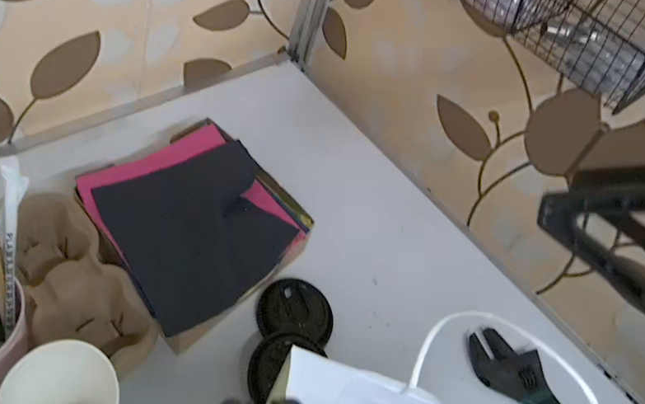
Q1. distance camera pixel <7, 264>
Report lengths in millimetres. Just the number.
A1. 458

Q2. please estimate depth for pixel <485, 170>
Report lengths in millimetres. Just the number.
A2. 841

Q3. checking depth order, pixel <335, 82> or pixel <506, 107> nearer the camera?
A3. pixel <506, 107>

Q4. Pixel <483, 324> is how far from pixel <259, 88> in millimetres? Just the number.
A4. 460

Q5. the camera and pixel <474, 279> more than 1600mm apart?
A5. Nope.

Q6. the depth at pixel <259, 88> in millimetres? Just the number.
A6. 889

